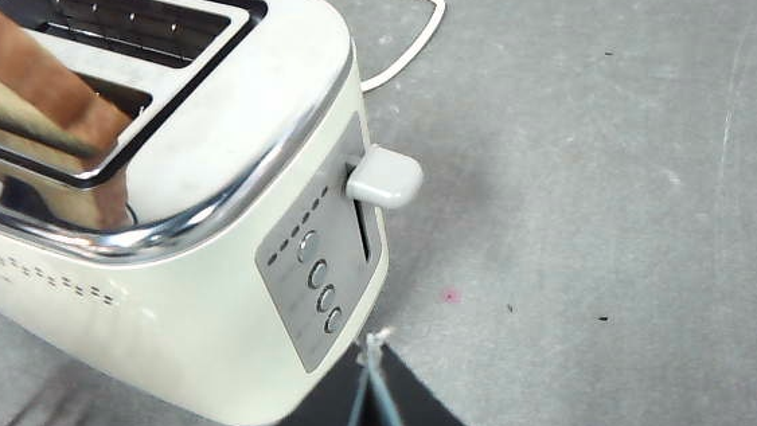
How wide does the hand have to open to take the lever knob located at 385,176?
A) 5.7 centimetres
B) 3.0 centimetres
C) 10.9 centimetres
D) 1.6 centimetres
B) 3.0 centimetres
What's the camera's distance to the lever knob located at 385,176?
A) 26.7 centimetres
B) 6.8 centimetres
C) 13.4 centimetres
A) 26.7 centimetres
